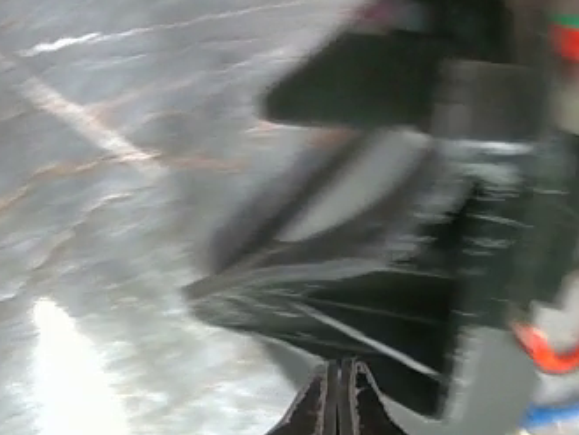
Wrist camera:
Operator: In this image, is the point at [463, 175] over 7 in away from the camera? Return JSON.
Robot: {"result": false}
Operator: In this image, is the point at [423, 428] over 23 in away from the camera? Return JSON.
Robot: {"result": false}
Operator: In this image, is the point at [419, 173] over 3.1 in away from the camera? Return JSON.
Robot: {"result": true}
